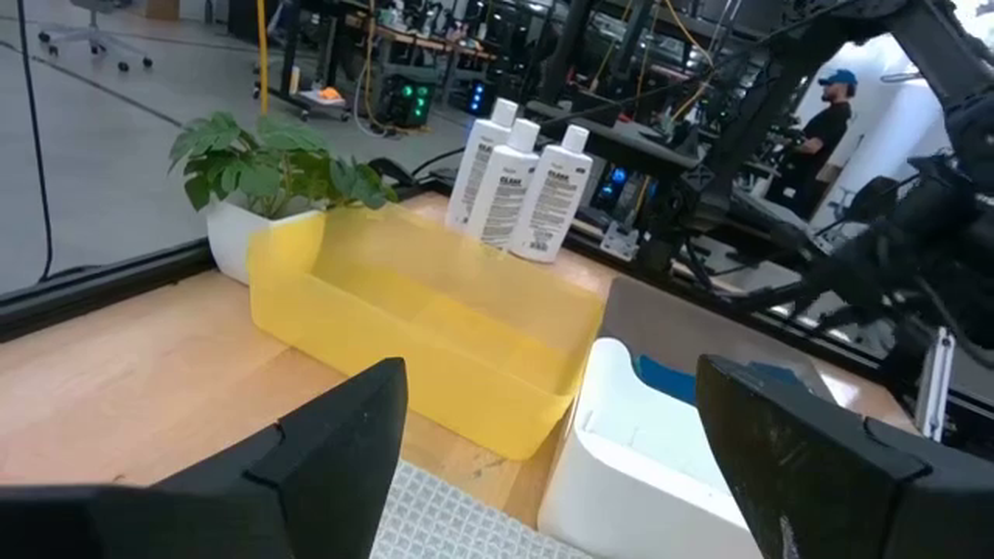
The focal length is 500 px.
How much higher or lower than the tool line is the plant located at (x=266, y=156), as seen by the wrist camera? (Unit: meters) 0.019 up
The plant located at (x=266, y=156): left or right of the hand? left
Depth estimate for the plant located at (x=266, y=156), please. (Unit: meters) 0.360
